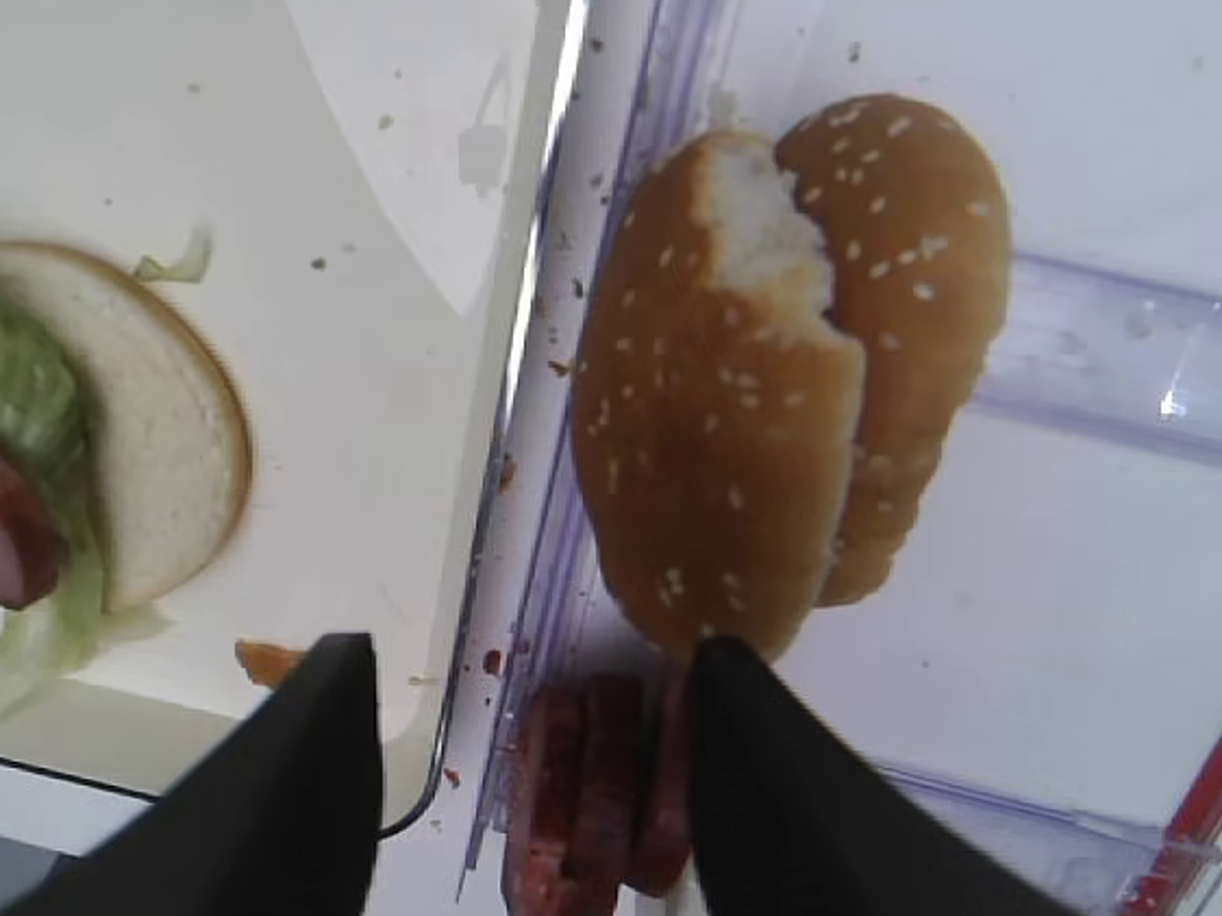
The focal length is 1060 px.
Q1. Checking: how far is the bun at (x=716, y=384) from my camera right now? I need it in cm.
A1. That's 13.8cm.

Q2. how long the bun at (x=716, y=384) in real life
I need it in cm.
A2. close to 8.1cm

